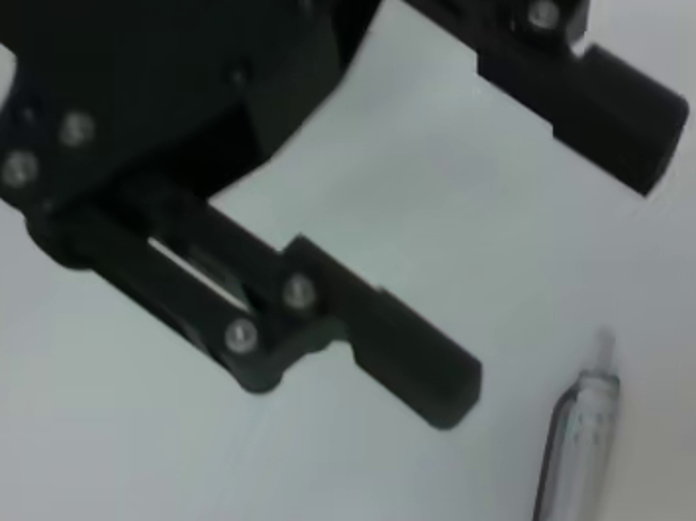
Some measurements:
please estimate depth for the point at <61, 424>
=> It's 38.3 cm away.
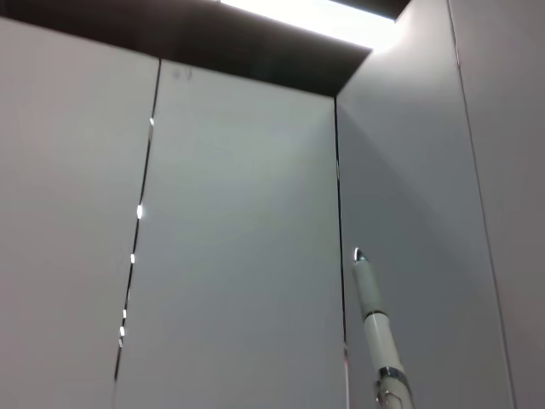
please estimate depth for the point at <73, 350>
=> It's 82.1 cm away.
